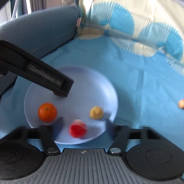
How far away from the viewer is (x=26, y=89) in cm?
23.4

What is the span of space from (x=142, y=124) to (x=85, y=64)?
9.31 inches

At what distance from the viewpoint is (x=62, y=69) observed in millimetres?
266

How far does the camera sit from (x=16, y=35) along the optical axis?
22.1cm

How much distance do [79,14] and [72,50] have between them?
0.27m

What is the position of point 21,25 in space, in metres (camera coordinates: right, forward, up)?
(-0.217, 0.232, 0.214)

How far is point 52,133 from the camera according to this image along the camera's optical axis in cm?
7.5

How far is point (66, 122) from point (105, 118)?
0.249 feet

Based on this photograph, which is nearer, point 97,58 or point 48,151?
point 48,151

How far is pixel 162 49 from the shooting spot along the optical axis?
421mm

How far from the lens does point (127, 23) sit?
420 mm

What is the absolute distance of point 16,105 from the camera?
199 millimetres

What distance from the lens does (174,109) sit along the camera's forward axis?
24.3 centimetres

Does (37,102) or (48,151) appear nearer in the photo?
(48,151)

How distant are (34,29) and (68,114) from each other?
0.30 m

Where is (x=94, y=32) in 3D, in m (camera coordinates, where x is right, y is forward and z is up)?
(0.019, 0.507, 0.318)

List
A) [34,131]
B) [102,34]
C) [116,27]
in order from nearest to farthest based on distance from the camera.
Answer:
[34,131]
[116,27]
[102,34]
